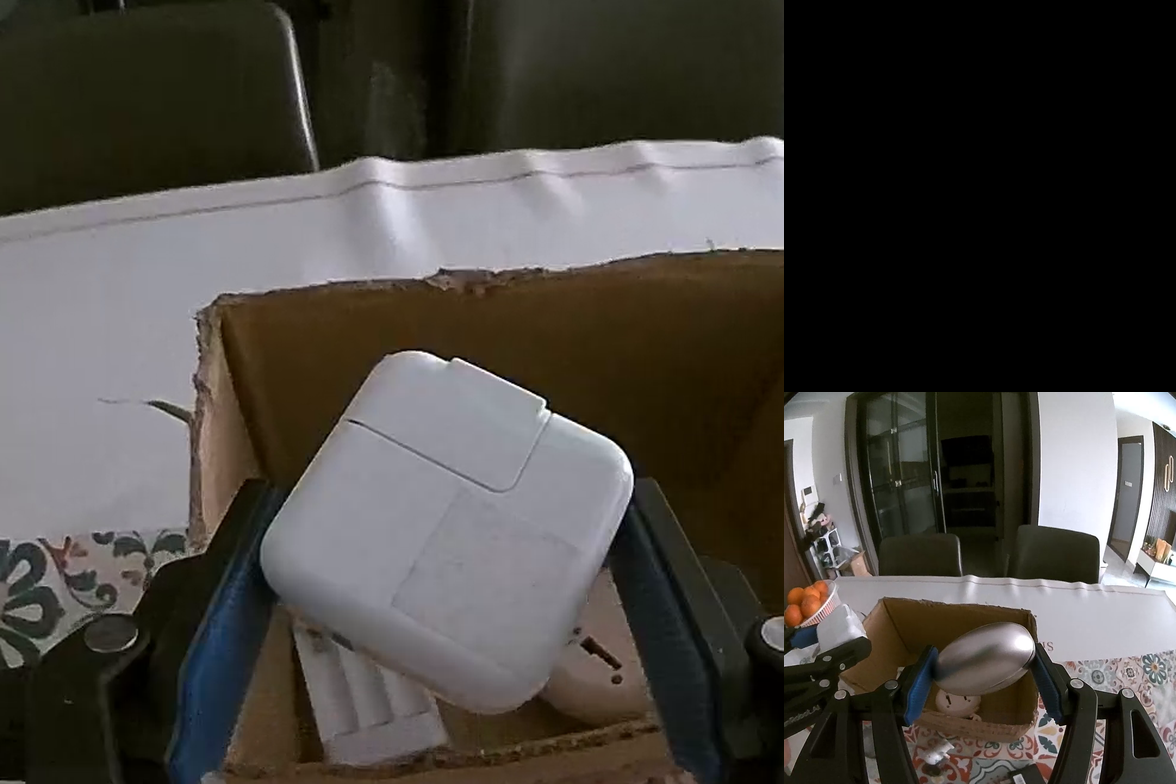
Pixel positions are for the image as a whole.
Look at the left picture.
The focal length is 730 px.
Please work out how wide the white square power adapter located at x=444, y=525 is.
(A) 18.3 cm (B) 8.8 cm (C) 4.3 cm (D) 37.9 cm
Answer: C
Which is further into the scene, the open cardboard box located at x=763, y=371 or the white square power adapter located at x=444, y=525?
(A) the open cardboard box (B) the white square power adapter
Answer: A
